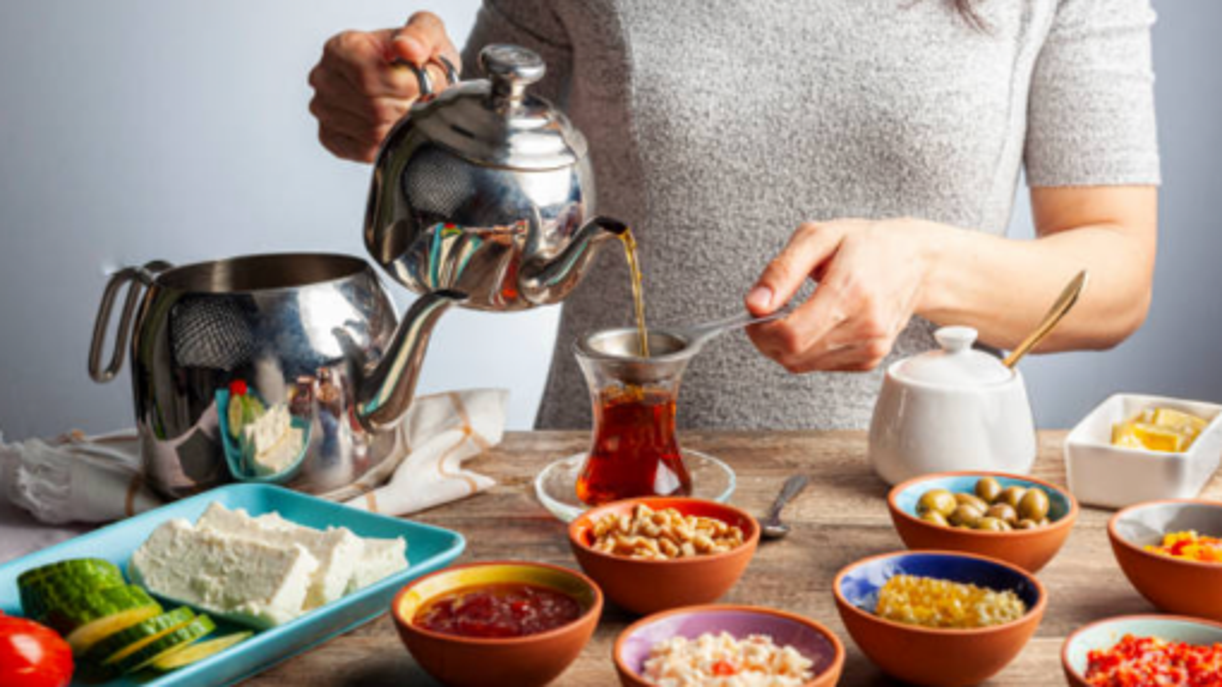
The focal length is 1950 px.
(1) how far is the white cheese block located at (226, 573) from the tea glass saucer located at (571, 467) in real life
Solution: 26.4 cm
